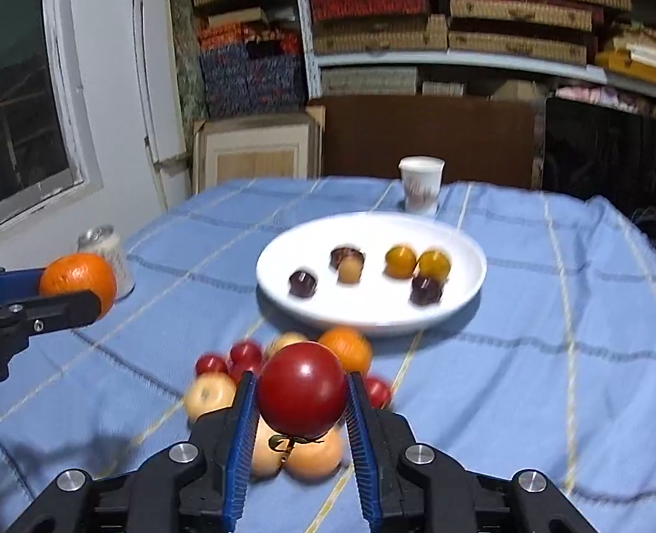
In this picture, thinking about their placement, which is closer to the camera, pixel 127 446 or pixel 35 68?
pixel 127 446

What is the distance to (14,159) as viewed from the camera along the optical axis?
1032 millimetres

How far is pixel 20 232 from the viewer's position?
1.037 meters

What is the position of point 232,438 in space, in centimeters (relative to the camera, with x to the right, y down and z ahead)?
(-2.3, 4.1, 8.3)

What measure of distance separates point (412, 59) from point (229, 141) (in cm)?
86.8

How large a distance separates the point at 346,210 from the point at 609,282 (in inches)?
17.43

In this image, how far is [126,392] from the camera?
30.1cm

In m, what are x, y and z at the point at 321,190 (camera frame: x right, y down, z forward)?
(-0.013, -0.156, 0.760)

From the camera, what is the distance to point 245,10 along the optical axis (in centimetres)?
149.9

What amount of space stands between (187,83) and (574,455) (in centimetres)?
194.5

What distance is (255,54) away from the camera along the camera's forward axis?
5.256 feet

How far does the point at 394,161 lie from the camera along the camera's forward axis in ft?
4.669

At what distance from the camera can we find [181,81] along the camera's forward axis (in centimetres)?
157.4

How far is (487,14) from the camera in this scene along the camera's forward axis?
1.044 m

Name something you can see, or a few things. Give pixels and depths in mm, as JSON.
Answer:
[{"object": "red tomato", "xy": [302, 390], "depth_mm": 105}]

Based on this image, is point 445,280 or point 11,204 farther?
point 11,204

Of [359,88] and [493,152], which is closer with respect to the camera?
[493,152]

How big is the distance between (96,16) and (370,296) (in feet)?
5.276
